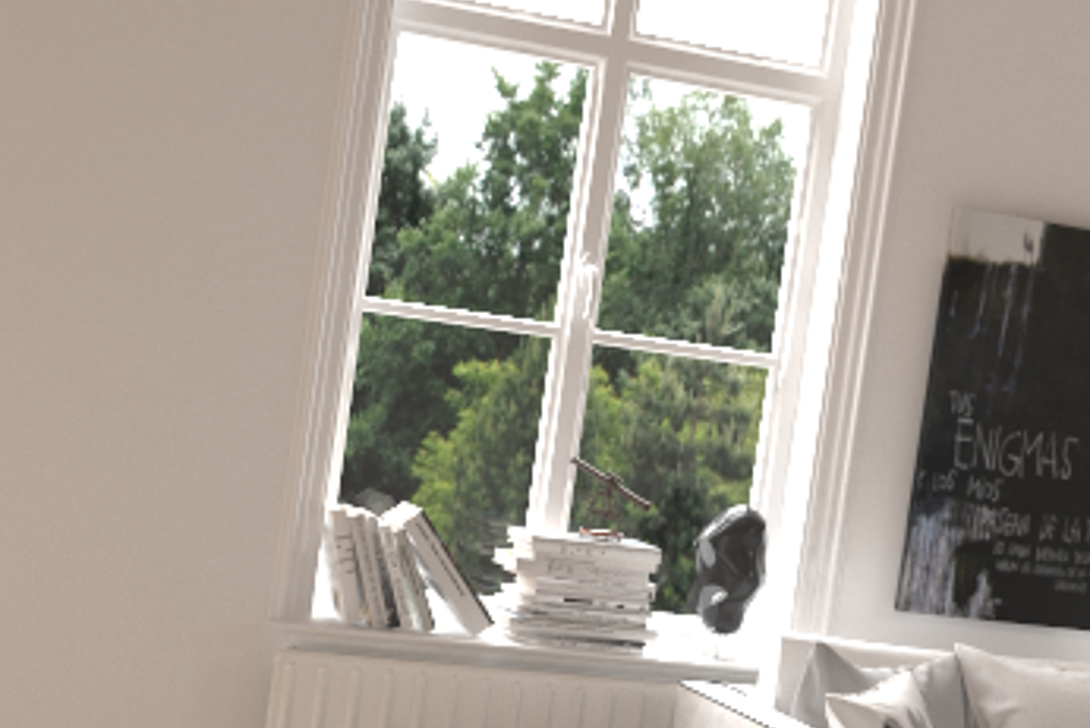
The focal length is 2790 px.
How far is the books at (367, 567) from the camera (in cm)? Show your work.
Opposite edges: (358, 508), (381, 629)
Real size ~ 25.6 cm
Apparent size = sqrt((381 - 358)**2 + (629 - 508)**2) = 123 px
Distance = focal length * real size / apparent size = 2790 * 25.6 / 123 = 580.7 cm
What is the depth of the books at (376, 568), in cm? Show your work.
Opposite edges: (362, 509), (386, 629)
Real size ~ 25.4 cm
Apparent size = sqrt((386 - 362)**2 + (629 - 509)**2) = 122 px
Distance = focal length * real size / apparent size = 2790 * 25.4 / 122 = 580.9 cm
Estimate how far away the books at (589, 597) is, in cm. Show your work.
Opposite edges: (516, 593), (655, 595)
Real size ~ 29.9 cm
Apparent size = sqrt((655 - 516)**2 + (595 - 593)**2) = 139 px
Distance = focal length * real size / apparent size = 2790 * 29.9 / 139 = 600.2 cm
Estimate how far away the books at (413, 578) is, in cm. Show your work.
Opposite edges: (394, 524), (422, 632)
Real size ~ 23.4 cm
Apparent size = sqrt((422 - 394)**2 + (632 - 524)**2) = 112 px
Distance = focal length * real size / apparent size = 2790 * 23.4 / 112 = 582.9 cm
